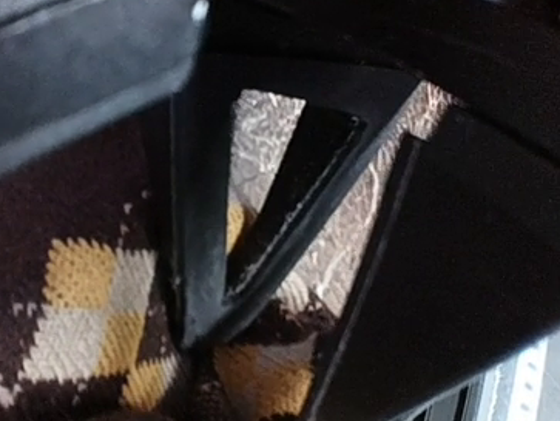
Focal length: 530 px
Check if pixel (x=94, y=394) is closer to camera than pixel (x=406, y=125).
Yes

Estimate depth: pixel (x=318, y=147). (in m)
0.110 m

Given 0.11 m, is pixel (x=6, y=363) nearer the camera than that?
Yes

What distance is pixel (x=213, y=384) from the camera at, in m?
0.098 m

Please estimate how far pixel (x=406, y=125) lies from pixel (x=213, y=384). (in m)
0.129 m

Range to pixel (x=270, y=253), in m?
0.114 m

Along the viewing direction, how far away is pixel (x=138, y=327), in m?
0.091 m

